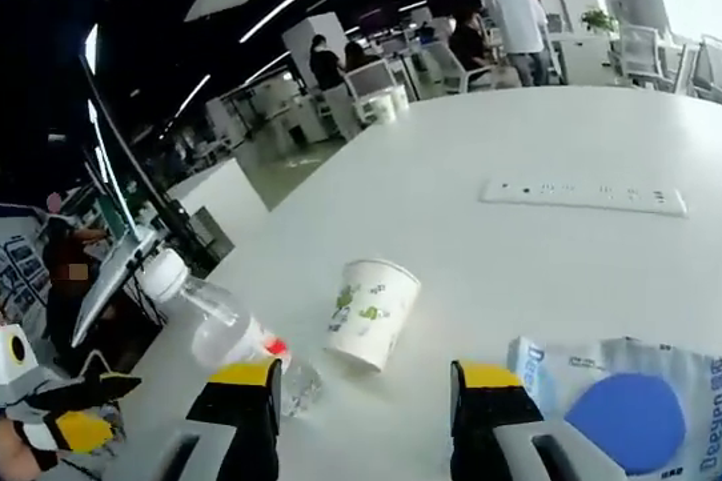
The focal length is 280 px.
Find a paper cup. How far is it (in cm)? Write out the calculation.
Pixel: (378, 292)
Edge pixels: (338, 296), (402, 324)
Size in pixels = sqrt((402 - 338)^2 + (324 - 296)^2) = 70 px
Real size: about 5.7 cm
Distance from the camera = focal length * real size / size in pixels = 280 * 5.7 / 70 = 22.8 cm
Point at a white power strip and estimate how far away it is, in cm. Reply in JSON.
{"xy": [514, 192], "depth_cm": 32.6}
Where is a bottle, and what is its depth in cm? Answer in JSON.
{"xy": [219, 315], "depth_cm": 15.4}
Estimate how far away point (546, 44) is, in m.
1.584
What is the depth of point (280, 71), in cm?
457.7
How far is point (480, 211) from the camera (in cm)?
32.9
